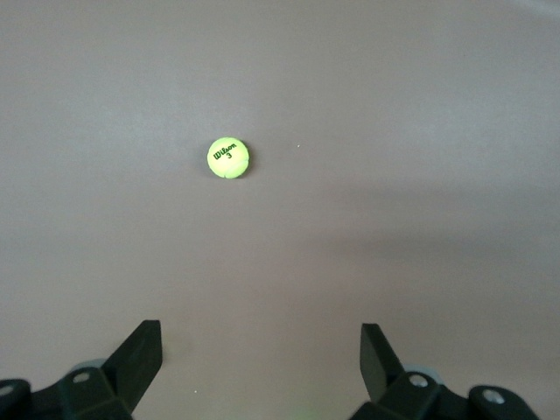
Is the spot at (98, 154) in excess of 30 cm from the lens?
yes

What's the range from the camera to the ball at (227, 157), in centimeters?
54.9 cm

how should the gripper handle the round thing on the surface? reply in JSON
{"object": "tennis ball", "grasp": "close both fingers evenly around its middle", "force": "light to moderate", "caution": "it can roll, so approach slowly and avoid bumping it"}

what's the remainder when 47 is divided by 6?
The remainder is 5, since 6 times 7 is 42.

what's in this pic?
A yellow-green Wilson tennis ball sits on a plain greyish surface, with two black gripper fingers at the bottom edge.

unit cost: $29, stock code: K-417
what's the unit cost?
$29 per unit

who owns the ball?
Can't tell who owns it from a photo.

